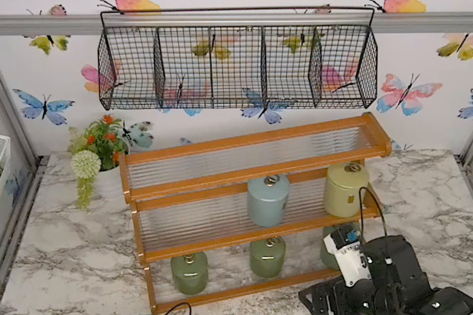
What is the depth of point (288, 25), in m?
0.939
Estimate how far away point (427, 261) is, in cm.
103.6
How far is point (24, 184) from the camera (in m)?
1.245
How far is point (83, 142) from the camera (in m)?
1.045
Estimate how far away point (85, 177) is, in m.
1.018
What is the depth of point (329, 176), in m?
0.884
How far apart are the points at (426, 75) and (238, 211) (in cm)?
56.6
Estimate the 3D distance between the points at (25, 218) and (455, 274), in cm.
101.3
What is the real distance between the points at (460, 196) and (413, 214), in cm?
14.4
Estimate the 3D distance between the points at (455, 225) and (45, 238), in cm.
97.6
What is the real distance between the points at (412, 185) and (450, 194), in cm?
9.3
